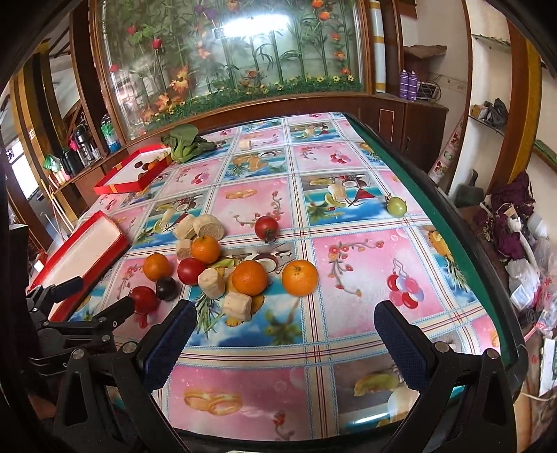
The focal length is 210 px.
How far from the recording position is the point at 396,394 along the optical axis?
11.7 cm

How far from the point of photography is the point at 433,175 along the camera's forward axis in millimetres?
1171

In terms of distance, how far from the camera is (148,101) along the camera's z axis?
3.387 feet

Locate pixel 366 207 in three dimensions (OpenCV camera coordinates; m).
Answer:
(0.116, -0.047, 0.286)

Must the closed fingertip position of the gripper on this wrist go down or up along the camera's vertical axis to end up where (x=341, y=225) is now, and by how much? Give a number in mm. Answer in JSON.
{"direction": "up", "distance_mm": 55}

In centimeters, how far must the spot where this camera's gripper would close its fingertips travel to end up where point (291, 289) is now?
6.6

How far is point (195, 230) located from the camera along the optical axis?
261 mm

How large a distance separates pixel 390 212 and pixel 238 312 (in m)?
0.228

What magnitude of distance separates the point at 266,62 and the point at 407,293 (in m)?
1.476

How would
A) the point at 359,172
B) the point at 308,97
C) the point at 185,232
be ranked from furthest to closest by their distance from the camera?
the point at 308,97
the point at 359,172
the point at 185,232

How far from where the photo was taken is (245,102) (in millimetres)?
1137

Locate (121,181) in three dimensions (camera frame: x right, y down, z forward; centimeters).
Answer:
(-49.7, -17.8, 49.8)

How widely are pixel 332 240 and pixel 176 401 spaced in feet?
0.788

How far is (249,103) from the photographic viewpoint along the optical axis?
1.130m

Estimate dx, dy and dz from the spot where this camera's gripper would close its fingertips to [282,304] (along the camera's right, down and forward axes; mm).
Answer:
(-3, 25, 72)

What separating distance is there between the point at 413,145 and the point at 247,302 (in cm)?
157.1

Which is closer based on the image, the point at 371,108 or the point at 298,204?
the point at 298,204

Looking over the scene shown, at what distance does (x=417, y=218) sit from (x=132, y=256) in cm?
43.1

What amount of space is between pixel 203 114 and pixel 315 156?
1.120 m

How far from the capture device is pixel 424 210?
26.7 centimetres

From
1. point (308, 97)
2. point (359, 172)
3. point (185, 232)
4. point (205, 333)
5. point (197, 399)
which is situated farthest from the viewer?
point (308, 97)

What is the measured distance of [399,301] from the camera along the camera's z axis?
0.182m

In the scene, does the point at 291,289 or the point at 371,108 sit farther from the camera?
the point at 371,108

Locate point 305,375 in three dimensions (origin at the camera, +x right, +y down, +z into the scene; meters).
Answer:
(0.016, 0.106, 0.144)

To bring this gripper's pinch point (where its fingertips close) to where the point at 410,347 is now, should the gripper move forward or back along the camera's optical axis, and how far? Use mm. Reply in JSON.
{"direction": "back", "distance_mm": 63}

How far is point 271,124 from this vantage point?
58.6cm

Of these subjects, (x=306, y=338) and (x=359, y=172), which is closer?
(x=306, y=338)
